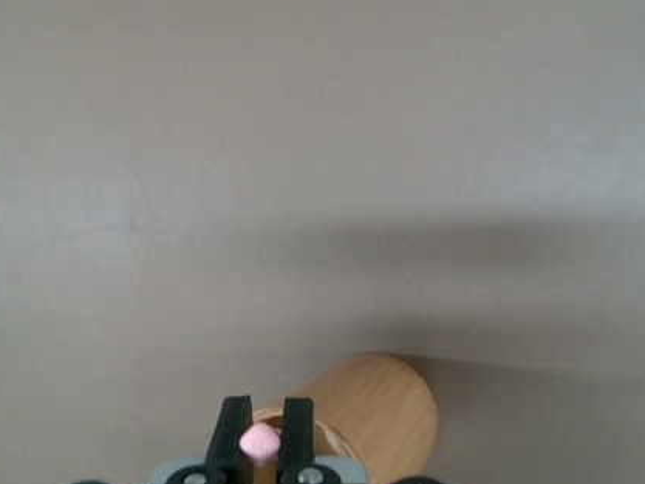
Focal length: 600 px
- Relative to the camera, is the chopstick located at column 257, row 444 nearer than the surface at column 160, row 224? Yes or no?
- yes
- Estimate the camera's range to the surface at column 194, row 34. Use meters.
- 0.427 meters
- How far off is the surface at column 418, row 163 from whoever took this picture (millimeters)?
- 373 millimeters
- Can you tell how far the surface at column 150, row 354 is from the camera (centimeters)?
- 45.3 centimeters
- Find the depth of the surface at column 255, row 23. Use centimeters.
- 40.9 centimeters
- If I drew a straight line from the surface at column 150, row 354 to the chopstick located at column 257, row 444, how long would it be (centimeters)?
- 33.3 centimeters
